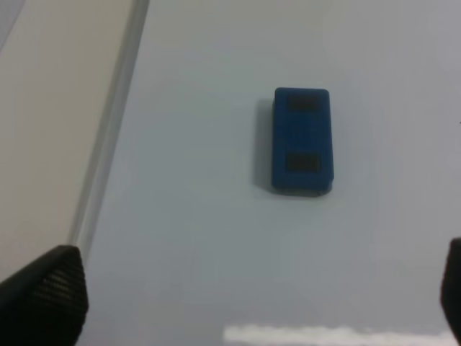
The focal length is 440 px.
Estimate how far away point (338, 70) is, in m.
0.488
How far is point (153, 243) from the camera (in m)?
0.397
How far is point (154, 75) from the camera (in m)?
0.489
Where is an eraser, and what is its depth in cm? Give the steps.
Position in the image: (302, 141)
Edges: (271, 141), (331, 141)
Size in the image = 331 - 271 = 60 px
True size ~ 5.7 cm
Depth = focal length * true size / size in the image = 440 * 5.7 / 60 = 41.8 cm
